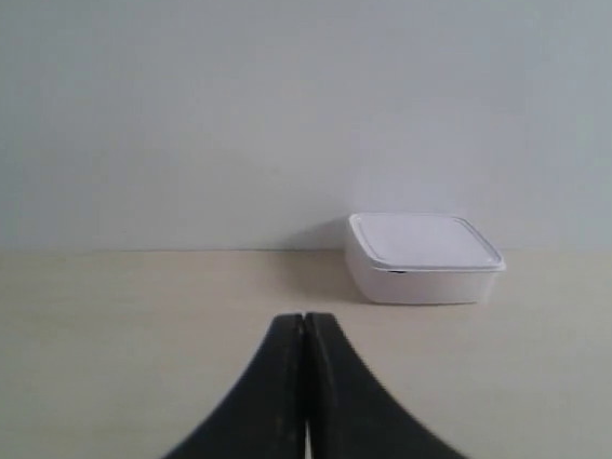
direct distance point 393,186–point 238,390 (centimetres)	65
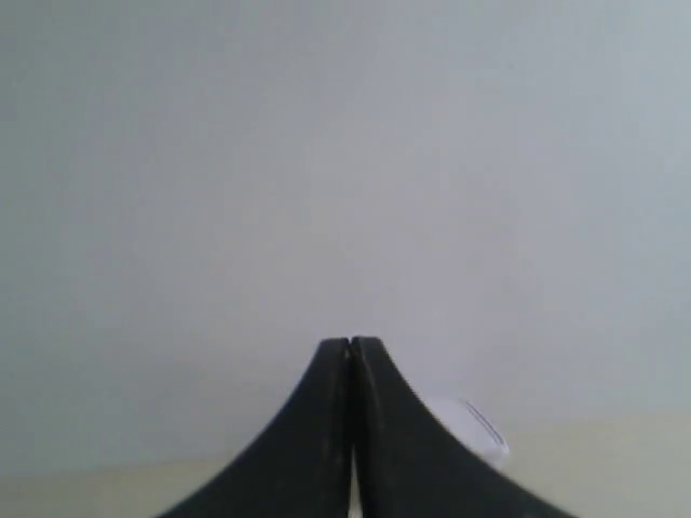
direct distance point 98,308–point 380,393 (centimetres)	60
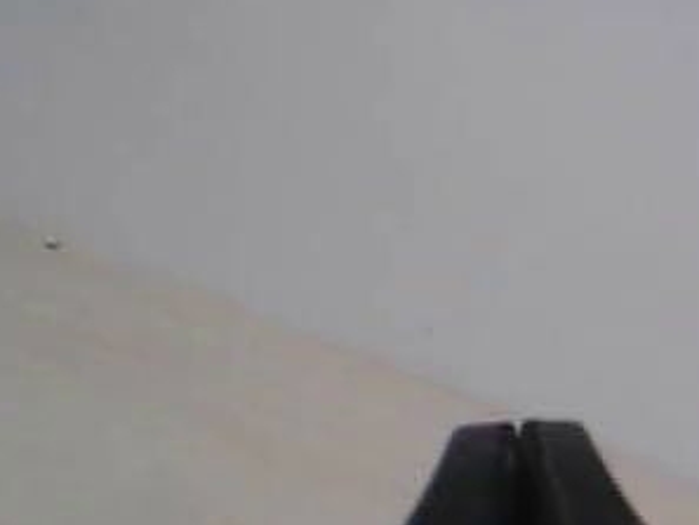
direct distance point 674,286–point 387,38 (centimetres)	22
